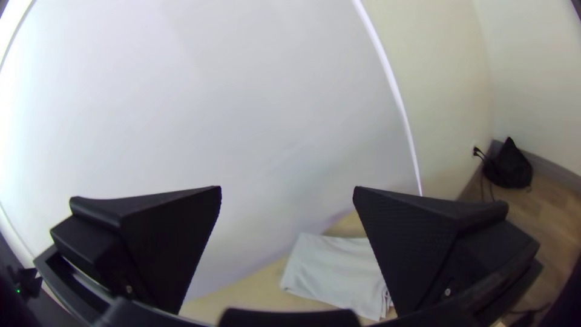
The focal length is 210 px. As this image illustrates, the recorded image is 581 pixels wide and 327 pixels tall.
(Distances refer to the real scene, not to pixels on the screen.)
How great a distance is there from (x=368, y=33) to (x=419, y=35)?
0.679 feet

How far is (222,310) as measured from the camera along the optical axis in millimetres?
424

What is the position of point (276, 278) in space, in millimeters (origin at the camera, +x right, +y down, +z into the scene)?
(-39, 373, 466)

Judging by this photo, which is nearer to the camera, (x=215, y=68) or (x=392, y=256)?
(x=392, y=256)

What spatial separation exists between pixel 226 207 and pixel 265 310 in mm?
299

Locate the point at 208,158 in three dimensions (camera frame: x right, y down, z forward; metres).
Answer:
(-0.197, 0.047, 0.470)

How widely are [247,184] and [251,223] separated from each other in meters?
0.13

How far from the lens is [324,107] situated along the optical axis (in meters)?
0.52

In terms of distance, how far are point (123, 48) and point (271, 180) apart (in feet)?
1.67

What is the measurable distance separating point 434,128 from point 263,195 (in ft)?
2.18

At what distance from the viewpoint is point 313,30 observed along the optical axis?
0.45m

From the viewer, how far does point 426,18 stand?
1.681ft

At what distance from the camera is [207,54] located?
40.4 centimetres

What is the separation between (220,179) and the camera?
0.49 metres

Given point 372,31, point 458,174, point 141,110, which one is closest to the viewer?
point 141,110

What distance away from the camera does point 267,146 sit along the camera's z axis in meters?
0.51

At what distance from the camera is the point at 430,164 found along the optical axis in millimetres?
712

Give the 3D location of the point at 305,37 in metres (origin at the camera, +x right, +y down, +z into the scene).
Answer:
(0.034, -0.240, 0.454)

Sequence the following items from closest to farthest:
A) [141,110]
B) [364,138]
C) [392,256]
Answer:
[392,256] < [141,110] < [364,138]

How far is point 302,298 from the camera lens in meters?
0.38

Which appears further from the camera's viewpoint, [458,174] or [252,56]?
[458,174]

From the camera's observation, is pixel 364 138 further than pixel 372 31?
Yes

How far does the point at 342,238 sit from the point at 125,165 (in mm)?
592
